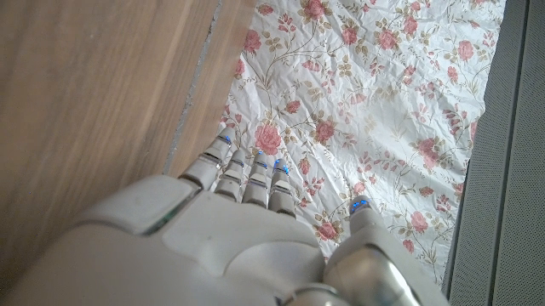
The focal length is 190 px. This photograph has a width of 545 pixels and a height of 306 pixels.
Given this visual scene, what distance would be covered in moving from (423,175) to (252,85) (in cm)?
60.3

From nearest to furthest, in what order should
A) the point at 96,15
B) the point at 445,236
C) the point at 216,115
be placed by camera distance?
the point at 96,15 → the point at 216,115 → the point at 445,236

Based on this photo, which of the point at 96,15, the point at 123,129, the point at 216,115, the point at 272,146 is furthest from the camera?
the point at 272,146

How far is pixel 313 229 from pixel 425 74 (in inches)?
22.59

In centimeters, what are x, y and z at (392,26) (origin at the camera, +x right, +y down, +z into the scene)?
(35.9, -38.0, 58.7)

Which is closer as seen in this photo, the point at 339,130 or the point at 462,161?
the point at 339,130

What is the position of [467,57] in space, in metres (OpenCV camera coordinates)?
(0.651, -0.321, 0.646)

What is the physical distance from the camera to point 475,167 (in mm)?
1181

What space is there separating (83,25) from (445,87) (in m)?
0.846

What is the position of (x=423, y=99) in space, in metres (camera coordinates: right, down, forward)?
(0.472, -0.180, 0.608)

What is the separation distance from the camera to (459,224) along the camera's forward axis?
122.3cm

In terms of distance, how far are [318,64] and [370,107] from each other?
204 millimetres

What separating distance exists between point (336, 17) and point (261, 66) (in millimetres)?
266

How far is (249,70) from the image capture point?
0.551m

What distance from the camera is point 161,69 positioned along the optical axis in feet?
0.594

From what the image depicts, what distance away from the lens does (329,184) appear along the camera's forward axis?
22.30 inches

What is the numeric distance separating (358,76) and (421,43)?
0.775 feet

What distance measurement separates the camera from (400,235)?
0.598 meters

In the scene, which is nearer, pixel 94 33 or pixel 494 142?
pixel 94 33

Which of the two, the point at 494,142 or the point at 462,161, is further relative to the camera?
the point at 494,142

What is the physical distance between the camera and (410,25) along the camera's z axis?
602 mm

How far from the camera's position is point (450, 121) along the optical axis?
621 millimetres

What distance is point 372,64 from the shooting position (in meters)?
0.589
